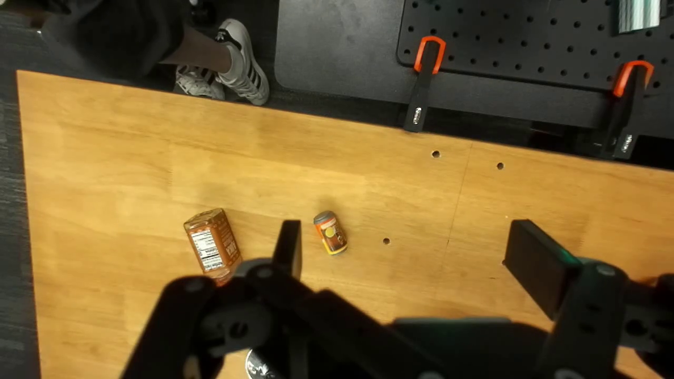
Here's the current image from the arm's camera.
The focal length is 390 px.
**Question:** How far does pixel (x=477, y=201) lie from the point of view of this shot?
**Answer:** 50 cm.

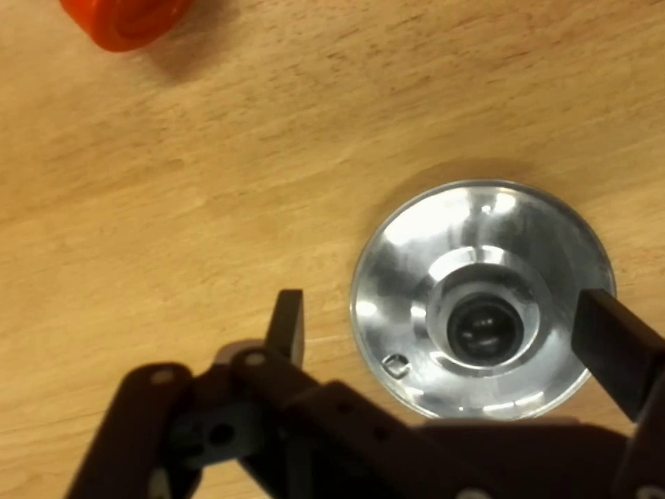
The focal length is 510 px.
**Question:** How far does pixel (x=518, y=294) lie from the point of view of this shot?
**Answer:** 17 cm.

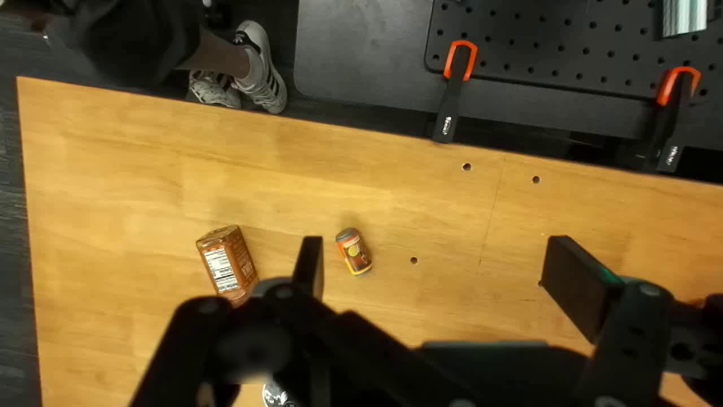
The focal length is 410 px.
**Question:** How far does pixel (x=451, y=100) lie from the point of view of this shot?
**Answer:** 45 cm.

